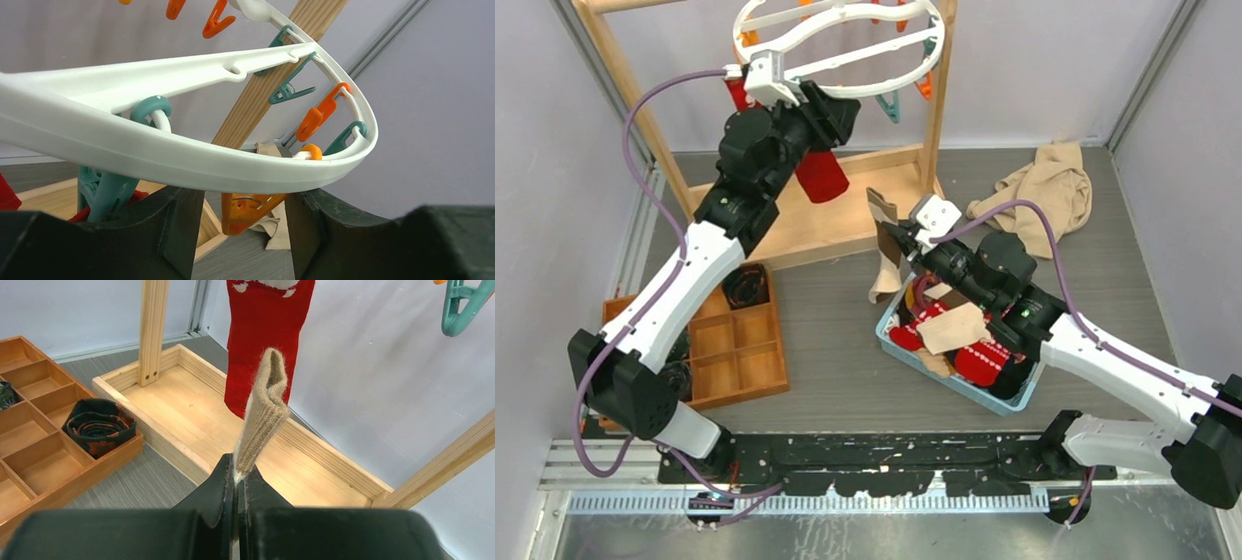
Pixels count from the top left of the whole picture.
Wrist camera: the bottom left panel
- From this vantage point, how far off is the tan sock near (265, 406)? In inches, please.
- roughly 3.9 in
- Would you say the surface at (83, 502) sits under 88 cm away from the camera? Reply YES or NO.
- YES
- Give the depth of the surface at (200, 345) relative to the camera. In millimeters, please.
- roughly 827 mm
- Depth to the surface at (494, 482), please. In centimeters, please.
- roughly 49.5 cm
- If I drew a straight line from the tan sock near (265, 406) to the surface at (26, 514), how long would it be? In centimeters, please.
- roughly 40.3 cm
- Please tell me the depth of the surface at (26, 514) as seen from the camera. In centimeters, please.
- roughly 35.3 cm
